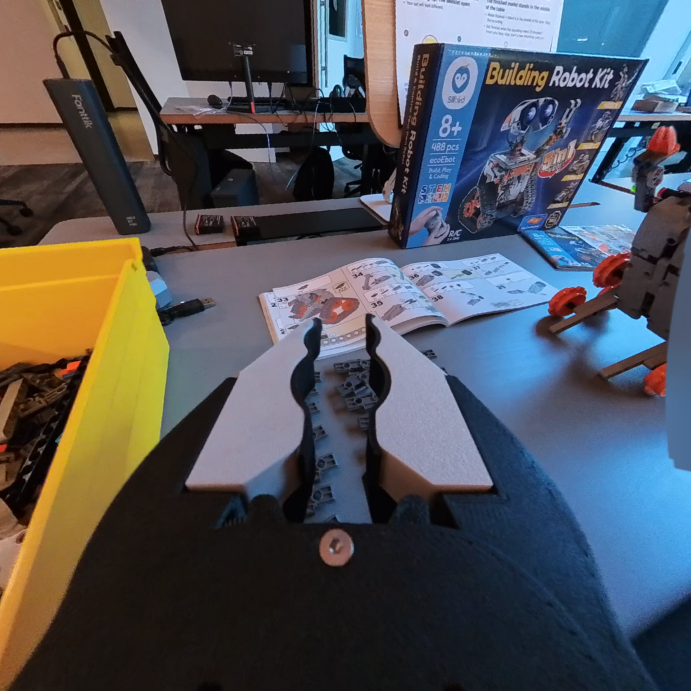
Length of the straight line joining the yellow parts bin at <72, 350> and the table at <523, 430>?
roughly 379 millimeters
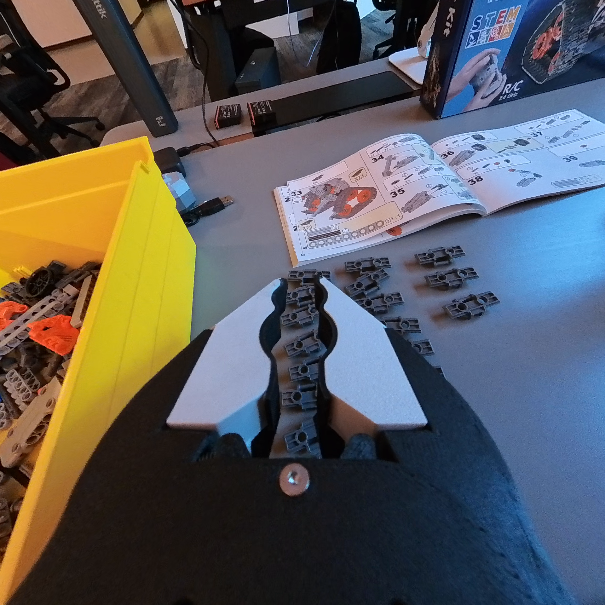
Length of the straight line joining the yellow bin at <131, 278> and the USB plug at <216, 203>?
roughly 187 millimeters
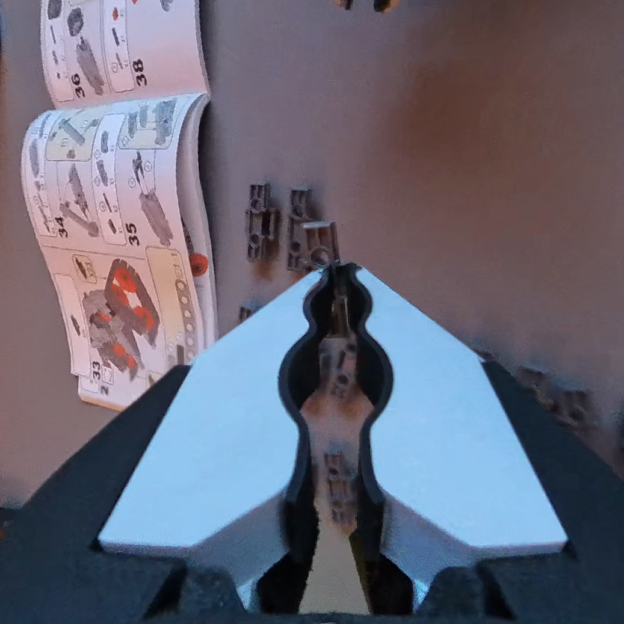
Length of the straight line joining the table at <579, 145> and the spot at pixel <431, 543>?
roughly 154 millimeters
